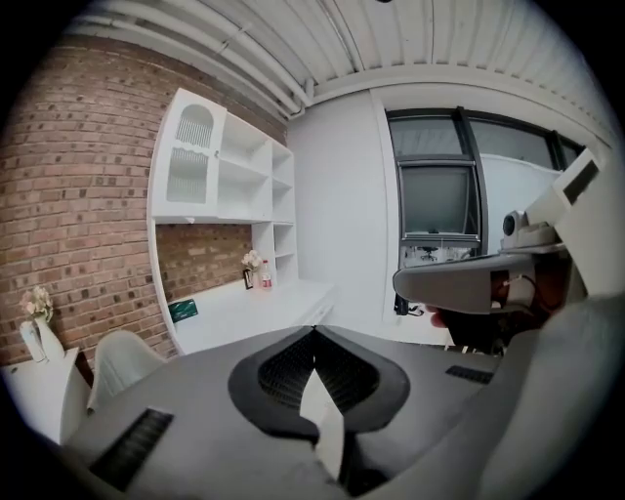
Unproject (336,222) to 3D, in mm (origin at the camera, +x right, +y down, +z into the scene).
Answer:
(228, -265, 1441)

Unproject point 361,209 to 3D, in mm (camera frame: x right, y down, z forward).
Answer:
(453, -370, 1322)

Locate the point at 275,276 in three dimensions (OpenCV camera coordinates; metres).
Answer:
(-0.284, 0.213, 1.084)

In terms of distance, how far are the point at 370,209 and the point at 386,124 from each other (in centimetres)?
89.5

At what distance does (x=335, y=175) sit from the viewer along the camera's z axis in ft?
4.600

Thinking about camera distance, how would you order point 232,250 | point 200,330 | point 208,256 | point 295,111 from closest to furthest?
1. point 200,330
2. point 208,256
3. point 232,250
4. point 295,111

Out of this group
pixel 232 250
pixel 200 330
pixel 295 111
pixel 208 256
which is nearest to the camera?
pixel 200 330

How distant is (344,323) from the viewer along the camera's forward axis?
58.60 inches

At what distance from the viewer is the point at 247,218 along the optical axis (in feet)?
2.826

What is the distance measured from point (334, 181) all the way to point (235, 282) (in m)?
1.299

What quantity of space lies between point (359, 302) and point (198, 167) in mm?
1624

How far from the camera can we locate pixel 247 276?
1089 millimetres

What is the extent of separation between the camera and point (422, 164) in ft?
4.025

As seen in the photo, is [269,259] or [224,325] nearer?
[224,325]

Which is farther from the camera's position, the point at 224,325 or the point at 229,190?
the point at 229,190

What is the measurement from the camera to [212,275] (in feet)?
3.045

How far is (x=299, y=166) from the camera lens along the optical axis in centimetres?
157.7

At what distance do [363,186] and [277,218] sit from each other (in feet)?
2.833

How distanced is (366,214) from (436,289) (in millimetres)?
1339

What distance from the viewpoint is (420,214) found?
1.365 m

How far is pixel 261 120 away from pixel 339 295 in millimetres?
2054

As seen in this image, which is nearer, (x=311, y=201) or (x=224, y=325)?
(x=224, y=325)

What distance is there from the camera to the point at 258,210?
106.5 cm
